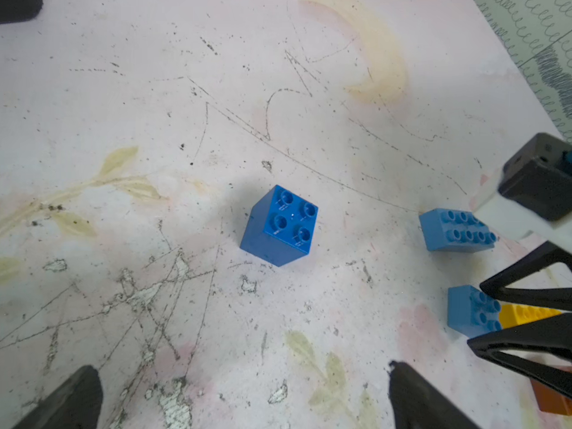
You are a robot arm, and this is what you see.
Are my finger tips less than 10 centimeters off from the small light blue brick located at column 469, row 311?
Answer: no
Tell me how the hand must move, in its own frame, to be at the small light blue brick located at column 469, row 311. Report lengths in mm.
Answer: It's 178 millimeters to the right, 87 millimeters down and 118 millimeters forward.
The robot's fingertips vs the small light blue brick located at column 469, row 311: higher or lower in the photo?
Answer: The robot's fingertips are lower in the photo.
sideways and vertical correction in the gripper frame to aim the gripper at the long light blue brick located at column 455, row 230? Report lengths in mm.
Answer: In the gripper's own frame, pointing the fingers straight at the long light blue brick located at column 455, row 230 calls for a shift of 181 millimeters to the right and 43 millimeters down.
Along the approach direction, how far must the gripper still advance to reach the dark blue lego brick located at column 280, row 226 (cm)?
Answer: That'd be 9 centimeters.
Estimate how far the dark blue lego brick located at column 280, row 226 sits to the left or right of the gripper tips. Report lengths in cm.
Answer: Roughly 2 centimeters to the right.
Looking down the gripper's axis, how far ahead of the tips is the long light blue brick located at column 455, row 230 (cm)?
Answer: About 16 centimeters along the axis.
